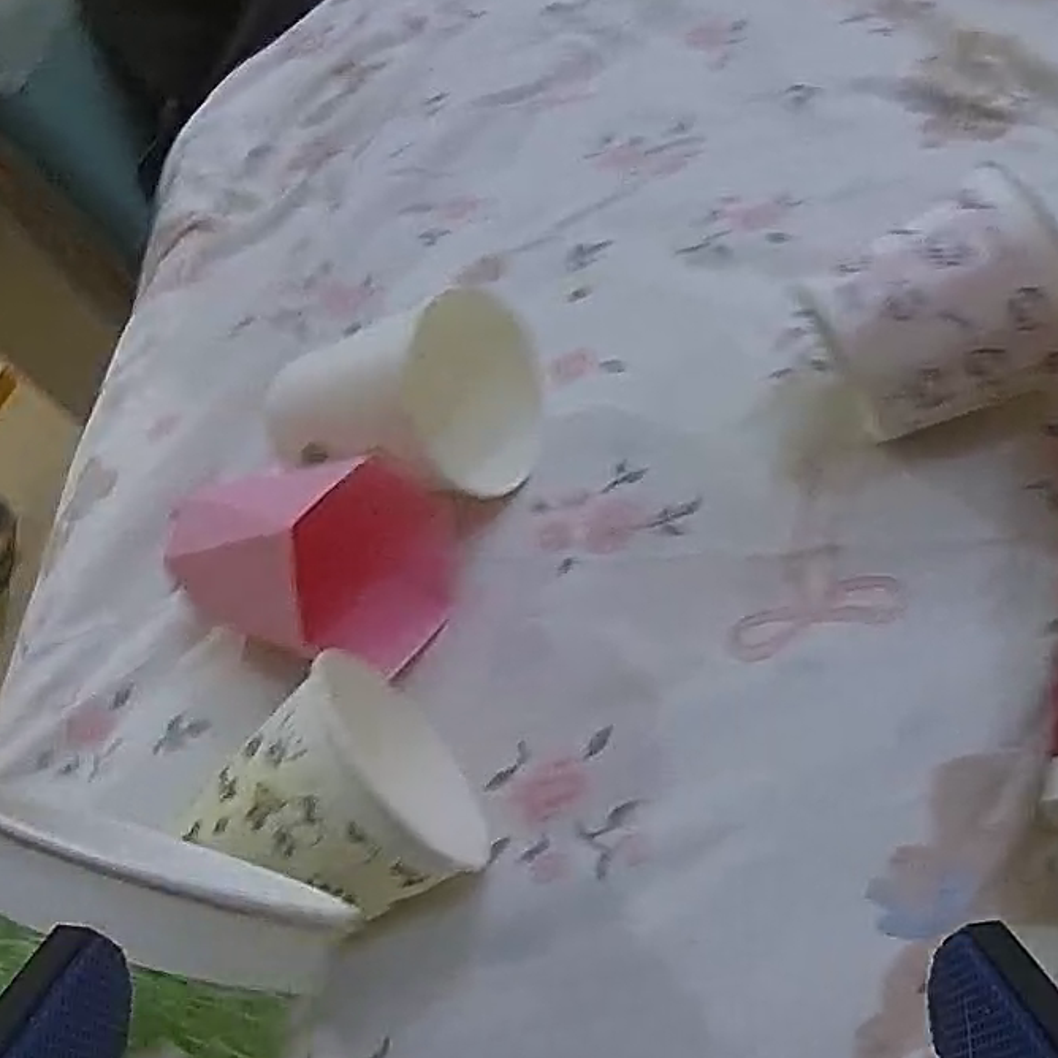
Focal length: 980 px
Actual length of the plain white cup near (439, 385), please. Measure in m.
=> 0.089 m
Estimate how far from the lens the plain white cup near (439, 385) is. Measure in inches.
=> 11.9 in
